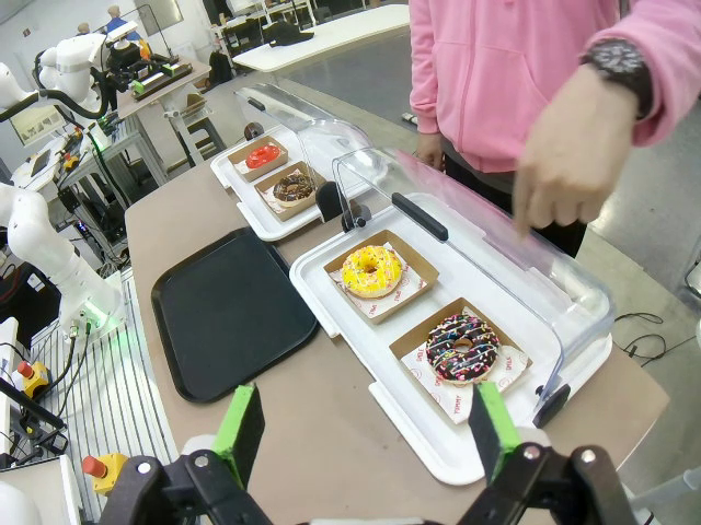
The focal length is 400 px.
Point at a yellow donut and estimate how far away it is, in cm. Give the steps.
Location: (370, 272)
Edge pixels: (342, 272), (401, 272)
Apparent size = 401 - 342 = 59 px
True size ≈ 9.2 cm
Depth = focal length · true size / apparent size = 400 · 9.2 / 59 = 62.4 cm
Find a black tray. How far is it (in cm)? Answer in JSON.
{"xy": [232, 316], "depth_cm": 65.7}
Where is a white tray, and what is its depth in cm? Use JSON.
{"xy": [444, 443], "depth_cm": 43.2}
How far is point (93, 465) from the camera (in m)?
0.555
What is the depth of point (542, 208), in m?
0.307
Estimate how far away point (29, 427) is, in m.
0.679
